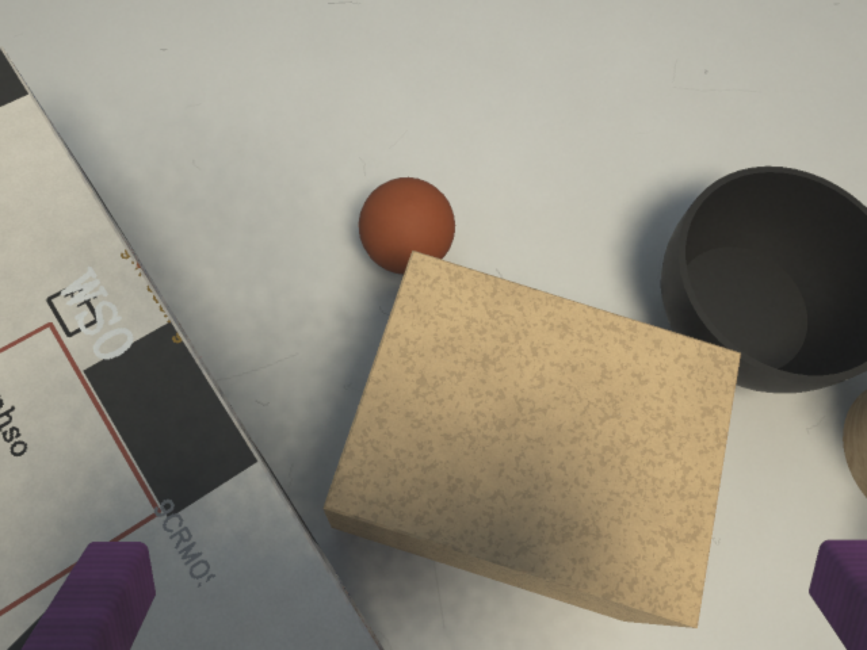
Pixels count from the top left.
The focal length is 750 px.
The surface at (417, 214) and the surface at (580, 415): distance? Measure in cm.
10.2 cm
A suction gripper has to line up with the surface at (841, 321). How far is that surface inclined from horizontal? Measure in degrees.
65 degrees
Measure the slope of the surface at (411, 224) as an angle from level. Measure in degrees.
25 degrees
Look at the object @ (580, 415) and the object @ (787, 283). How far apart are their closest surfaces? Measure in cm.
0.9 cm
